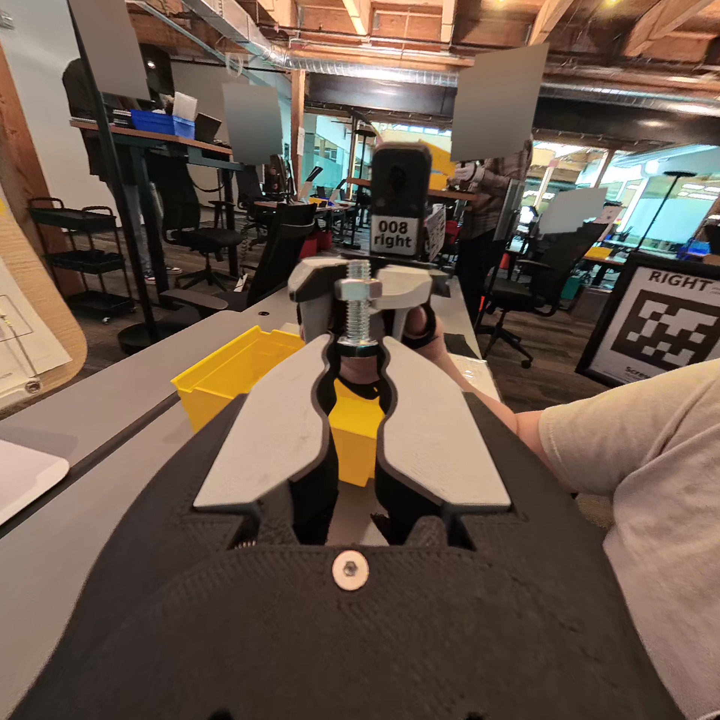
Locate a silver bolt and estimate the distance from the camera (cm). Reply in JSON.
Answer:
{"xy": [356, 319], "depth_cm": 11.7}

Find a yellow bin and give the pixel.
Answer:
[218,386]

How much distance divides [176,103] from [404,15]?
189.76 inches

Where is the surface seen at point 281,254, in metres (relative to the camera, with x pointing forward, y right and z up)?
(1.235, -0.323, 0.430)

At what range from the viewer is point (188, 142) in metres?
1.865

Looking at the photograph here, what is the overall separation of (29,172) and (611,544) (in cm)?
336.4

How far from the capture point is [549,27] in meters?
3.641

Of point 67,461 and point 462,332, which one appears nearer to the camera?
point 67,461

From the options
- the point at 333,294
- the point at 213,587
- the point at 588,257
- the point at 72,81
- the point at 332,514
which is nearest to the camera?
the point at 213,587

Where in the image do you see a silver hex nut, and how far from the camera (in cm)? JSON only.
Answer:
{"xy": [358, 290], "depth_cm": 11.1}

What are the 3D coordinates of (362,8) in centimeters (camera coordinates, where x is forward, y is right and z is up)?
(410.5, 3.8, 477.3)

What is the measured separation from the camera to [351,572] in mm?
52

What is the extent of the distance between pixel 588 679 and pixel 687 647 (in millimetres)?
338

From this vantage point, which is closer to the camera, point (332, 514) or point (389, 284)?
point (389, 284)

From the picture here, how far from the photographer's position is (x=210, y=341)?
706 millimetres

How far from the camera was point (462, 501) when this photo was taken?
6.4 cm

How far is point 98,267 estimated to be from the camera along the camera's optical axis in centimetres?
196.8

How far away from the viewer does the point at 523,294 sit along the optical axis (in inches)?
84.90

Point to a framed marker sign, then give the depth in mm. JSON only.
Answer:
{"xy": [662, 323], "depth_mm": 648}

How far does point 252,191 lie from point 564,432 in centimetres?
502.2

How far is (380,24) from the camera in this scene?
459.3cm

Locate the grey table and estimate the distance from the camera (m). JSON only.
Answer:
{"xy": [97, 409], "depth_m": 0.470}
